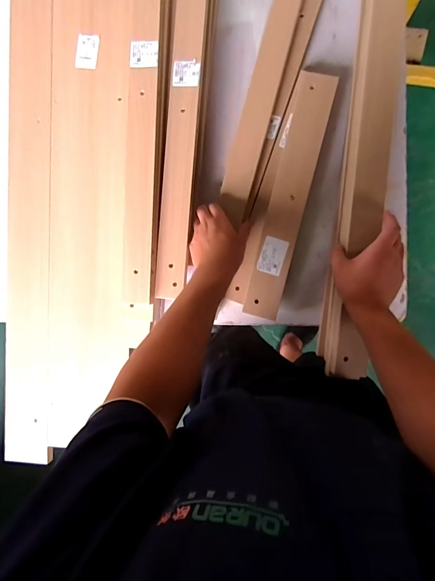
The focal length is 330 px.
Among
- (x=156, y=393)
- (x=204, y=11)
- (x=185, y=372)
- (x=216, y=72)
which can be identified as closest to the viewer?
(x=156, y=393)

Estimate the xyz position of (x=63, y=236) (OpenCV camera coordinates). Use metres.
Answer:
(-0.288, -0.103, 0.617)

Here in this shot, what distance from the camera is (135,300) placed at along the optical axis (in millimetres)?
542

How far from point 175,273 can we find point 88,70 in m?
0.416

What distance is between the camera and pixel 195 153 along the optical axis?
1.767 feet

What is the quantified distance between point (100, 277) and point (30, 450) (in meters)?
0.359

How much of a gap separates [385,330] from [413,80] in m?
0.971

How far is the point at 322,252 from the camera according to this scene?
1.876ft

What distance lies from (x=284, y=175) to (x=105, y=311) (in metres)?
0.398

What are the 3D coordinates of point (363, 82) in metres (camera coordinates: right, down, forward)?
(0.213, -0.306, 0.467)

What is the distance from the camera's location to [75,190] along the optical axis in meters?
0.608

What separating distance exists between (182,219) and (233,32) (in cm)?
35.4

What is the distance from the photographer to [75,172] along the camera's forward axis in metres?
0.607

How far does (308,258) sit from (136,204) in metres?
0.306

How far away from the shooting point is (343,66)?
1.771 feet

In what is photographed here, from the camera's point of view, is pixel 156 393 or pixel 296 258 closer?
pixel 156 393

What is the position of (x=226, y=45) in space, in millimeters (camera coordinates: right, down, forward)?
(16, -437, 567)

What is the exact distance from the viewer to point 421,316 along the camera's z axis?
1212 mm

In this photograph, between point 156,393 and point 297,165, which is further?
point 297,165

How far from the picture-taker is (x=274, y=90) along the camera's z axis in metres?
0.530

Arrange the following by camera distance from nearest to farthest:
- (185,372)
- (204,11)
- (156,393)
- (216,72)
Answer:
1. (156,393)
2. (185,372)
3. (204,11)
4. (216,72)

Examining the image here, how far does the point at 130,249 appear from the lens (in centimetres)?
53.0
